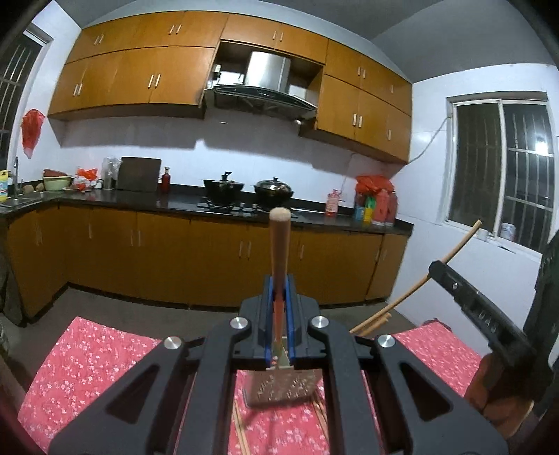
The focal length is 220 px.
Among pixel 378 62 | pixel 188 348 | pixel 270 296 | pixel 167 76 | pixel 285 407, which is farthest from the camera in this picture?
pixel 378 62

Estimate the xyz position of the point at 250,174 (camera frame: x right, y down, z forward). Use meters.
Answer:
(-0.250, -0.486, 1.876)

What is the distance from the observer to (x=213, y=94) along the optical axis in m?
1.340

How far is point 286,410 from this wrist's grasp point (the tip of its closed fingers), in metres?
0.352

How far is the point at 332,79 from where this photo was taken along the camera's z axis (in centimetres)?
148.2

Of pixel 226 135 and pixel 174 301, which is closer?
pixel 174 301

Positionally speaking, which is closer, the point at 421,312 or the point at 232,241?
the point at 232,241

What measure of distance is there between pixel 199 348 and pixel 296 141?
204.9cm

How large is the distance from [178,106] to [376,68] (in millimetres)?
1885

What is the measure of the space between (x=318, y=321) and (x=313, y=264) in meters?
1.573

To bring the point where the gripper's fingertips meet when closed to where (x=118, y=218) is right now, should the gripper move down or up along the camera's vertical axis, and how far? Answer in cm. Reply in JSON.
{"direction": "up", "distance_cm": 10.3}

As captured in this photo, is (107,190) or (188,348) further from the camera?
(107,190)

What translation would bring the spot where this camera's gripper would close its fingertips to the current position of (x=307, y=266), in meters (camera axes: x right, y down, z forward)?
(0.220, 0.252, 1.471)

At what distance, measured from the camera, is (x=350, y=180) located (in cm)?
216.0

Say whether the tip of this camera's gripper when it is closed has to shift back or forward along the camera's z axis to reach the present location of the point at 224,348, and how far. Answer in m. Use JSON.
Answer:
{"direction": "back", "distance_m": 0.067}

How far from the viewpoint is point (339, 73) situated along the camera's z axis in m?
1.479

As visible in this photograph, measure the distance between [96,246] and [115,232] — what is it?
221mm

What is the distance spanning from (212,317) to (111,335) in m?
1.156

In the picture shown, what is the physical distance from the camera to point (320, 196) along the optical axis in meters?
2.105

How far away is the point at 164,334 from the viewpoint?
1.120 m

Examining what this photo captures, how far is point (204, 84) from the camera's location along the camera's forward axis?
1251 mm

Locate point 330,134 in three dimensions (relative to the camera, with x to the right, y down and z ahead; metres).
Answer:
(0.444, -0.798, 1.678)

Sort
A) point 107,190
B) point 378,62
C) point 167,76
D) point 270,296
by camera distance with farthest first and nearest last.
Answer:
point 378,62, point 107,190, point 167,76, point 270,296

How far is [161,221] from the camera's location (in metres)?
1.237

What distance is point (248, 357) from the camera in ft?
0.210

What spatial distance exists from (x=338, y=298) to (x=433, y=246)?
99.9cm

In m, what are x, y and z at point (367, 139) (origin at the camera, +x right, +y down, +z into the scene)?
(0.795, -0.800, 1.702)
